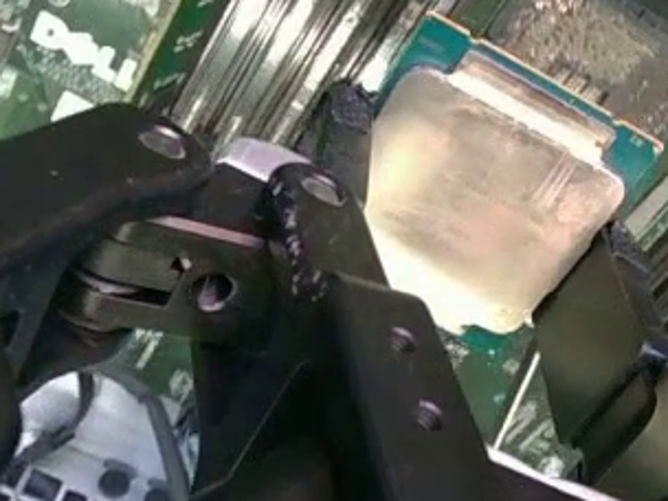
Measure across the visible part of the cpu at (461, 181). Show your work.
Actual size: about 4.1 cm
Endpoints: (372, 130), (581, 251)
Apparent size = sqrt((581 - 372)^2 + (251 - 130)^2) = 241 px
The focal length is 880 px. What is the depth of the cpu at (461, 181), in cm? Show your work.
Distance from the camera = focal length * actual size / apparent size = 880 * 4.1 / 241 = 15.0 cm
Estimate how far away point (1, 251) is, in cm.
7.6
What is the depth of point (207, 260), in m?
0.102
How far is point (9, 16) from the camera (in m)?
0.199
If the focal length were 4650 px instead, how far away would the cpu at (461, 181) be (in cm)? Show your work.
Distance from the camera = focal length * actual size / apparent size = 4650 * 4.1 / 241 = 79.1 cm
